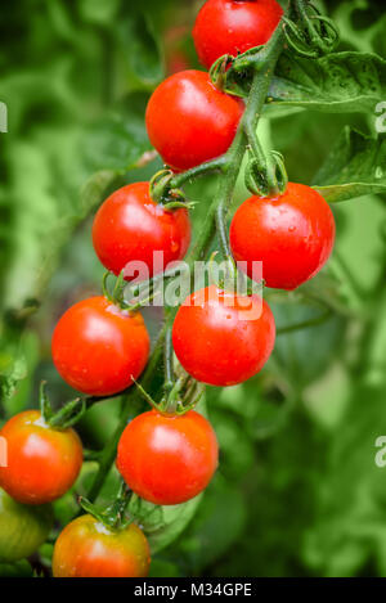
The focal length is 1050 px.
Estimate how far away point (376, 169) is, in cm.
31.0
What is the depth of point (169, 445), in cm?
29.4
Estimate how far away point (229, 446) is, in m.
0.406
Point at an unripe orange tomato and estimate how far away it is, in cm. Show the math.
Location: (101, 550)
Opposite edges: (54, 549), (149, 553)
Apparent size = √((149 - 54)² + (553 - 549)²) = 95 px
True size ≈ 2.8 cm
Distance = focal length · true size / apparent size = 1050 · 2.8 / 95 = 30.9 cm
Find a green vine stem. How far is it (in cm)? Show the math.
Location: (203, 237)
Opposite edges: (91, 499), (281, 25)
Apparent size = √((281 - 91)² + (499 - 25)²) = 511 px
True size ≈ 14.4 cm
Distance = focal length · true size / apparent size = 1050 · 14.4 / 511 = 29.6 cm
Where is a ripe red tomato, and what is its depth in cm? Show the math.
Location: (284, 235)
Opposite edges: (232, 251), (333, 220)
Apparent size = √((333 - 232)² + (251 - 220)²) = 106 px
True size ≈ 2.9 cm
Distance = focal length · true size / apparent size = 1050 · 2.9 / 106 = 28.7 cm
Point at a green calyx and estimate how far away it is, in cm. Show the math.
Location: (112, 511)
Opposite edges: (86, 512), (126, 507)
Apparent size = √((126 - 86)² + (512 - 507)²) = 40 px
True size ≈ 1.2 cm
Distance = focal length · true size / apparent size = 1050 · 1.2 / 40 = 31.5 cm
